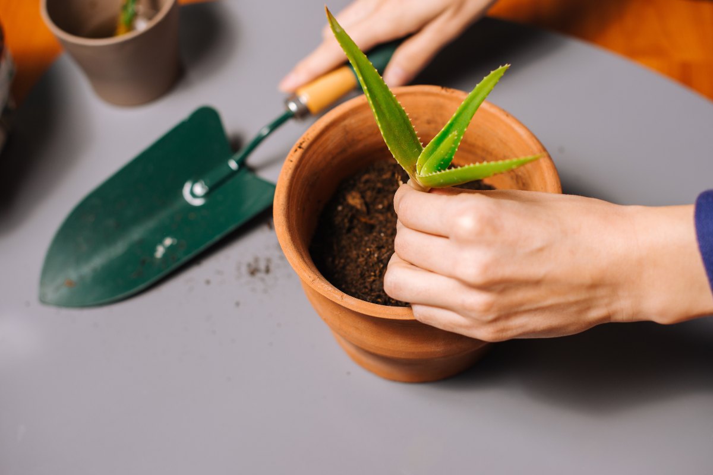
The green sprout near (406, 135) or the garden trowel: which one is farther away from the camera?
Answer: garden trowel
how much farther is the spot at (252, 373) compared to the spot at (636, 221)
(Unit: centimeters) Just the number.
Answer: 10.9
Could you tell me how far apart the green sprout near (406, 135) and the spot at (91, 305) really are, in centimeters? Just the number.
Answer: 23.4
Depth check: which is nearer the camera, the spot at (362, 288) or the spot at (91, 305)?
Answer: spot at (362, 288)
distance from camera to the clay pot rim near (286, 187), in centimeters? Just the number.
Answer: 41.5
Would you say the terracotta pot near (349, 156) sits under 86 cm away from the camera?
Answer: yes
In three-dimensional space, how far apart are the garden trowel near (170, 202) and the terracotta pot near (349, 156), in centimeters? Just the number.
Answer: 13.4
